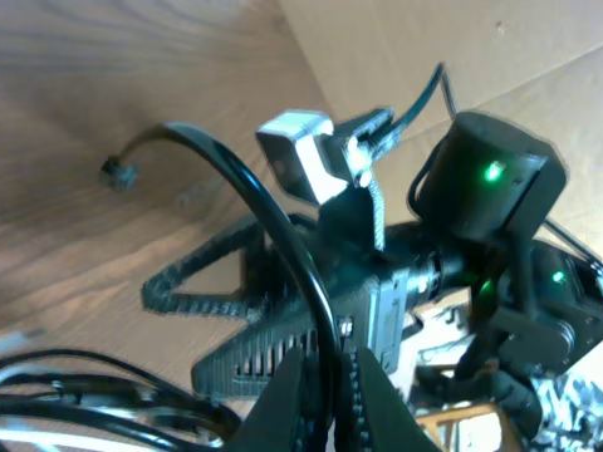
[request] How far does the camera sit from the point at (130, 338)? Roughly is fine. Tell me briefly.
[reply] It's 35 centimetres away.
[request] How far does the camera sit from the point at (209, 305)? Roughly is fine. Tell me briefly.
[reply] It's 24 centimetres away.
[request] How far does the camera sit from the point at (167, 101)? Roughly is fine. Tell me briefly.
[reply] It's 48 centimetres away.
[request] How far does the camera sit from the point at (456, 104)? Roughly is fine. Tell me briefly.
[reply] It's 80 centimetres away.
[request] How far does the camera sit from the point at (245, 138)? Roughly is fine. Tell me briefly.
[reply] It's 59 centimetres away.
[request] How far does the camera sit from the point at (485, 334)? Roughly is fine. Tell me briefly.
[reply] It's 25 centimetres away.
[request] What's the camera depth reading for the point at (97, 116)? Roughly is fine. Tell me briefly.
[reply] It's about 40 centimetres away.
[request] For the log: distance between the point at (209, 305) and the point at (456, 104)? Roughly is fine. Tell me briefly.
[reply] roughly 74 centimetres
